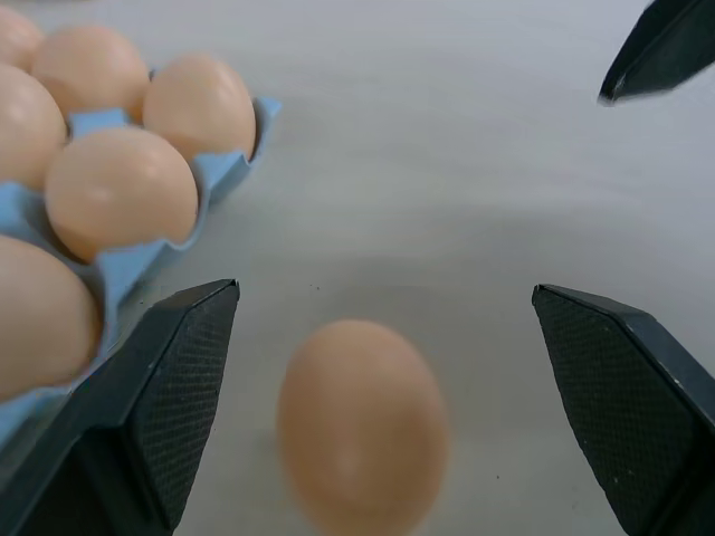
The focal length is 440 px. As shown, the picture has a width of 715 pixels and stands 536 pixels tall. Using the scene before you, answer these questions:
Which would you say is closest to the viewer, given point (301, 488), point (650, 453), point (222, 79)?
point (650, 453)

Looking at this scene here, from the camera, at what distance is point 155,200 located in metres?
0.126

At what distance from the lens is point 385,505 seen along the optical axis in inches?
3.42

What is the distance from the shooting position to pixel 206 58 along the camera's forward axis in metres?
0.160

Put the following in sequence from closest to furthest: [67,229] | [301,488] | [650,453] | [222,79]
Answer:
[650,453]
[301,488]
[67,229]
[222,79]

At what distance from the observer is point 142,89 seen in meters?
0.171

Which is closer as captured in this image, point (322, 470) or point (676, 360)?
point (676, 360)

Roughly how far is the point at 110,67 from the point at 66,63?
0.045 feet

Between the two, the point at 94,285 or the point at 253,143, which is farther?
the point at 253,143

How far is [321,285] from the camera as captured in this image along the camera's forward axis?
150 millimetres

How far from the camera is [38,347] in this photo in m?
0.101

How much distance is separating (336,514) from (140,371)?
0.162ft

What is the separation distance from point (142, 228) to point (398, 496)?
0.098m

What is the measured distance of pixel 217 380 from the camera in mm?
87

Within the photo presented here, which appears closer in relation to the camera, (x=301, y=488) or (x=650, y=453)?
(x=650, y=453)

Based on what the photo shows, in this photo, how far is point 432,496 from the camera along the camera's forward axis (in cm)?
8.9

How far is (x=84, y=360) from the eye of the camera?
0.377 ft

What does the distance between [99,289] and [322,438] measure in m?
0.078

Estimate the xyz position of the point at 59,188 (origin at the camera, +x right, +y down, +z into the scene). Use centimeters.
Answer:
(-8.2, -2.3, 12.2)

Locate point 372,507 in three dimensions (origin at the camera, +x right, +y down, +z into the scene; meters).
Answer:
(0.003, 0.047, 0.086)

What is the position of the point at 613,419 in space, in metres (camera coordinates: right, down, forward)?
(0.042, 0.025, 0.071)

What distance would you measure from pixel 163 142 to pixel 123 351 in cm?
8.7
